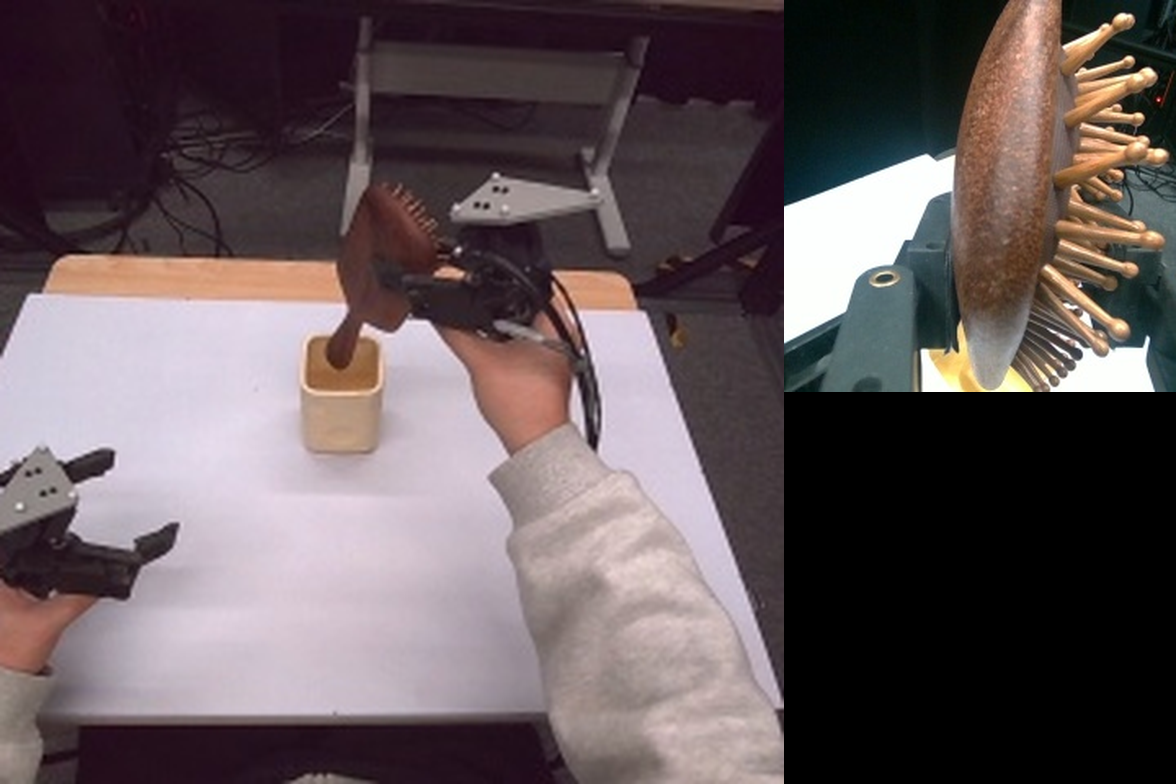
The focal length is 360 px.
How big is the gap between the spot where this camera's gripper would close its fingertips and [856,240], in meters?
0.408

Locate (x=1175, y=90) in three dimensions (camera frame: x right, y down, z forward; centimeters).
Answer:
(97.0, -52.4, 173.0)

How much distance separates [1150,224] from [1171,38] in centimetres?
90.1

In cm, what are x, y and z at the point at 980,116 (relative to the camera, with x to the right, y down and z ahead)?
(0.0, -1.4, 6.2)

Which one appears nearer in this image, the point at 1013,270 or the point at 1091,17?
the point at 1013,270

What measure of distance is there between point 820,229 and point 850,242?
0.169 ft

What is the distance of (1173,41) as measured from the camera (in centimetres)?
166.5

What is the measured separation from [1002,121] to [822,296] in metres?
0.413

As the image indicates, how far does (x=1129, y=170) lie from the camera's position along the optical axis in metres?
1.847

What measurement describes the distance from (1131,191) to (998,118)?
5.917 ft

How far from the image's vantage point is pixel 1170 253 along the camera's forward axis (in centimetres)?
139.6

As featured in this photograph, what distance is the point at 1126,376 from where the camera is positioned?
1.124ft

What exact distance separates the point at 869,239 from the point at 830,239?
2.03 inches

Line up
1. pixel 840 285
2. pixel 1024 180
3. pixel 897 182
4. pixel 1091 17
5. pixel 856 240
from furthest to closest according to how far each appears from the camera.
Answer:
pixel 1091 17, pixel 897 182, pixel 856 240, pixel 840 285, pixel 1024 180

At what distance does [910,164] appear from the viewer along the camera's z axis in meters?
0.625

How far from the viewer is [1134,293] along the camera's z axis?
77 millimetres

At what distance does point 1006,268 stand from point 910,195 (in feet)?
1.674

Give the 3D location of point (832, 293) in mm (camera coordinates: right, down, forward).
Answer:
(-170, 112, 412)

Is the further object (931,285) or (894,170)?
(894,170)

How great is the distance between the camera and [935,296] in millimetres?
74

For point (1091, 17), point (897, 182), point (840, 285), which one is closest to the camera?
point (840, 285)

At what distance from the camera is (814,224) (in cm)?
49.8

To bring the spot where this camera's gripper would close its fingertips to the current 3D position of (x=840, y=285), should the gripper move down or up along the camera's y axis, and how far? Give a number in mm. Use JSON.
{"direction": "down", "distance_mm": 98}

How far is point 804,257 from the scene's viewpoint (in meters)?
0.452

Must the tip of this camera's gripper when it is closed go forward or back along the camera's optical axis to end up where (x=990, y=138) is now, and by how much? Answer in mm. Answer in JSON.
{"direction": "back", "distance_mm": 52}

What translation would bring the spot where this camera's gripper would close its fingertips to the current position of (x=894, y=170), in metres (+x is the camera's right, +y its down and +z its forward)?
(-0.157, -0.050, 0.496)
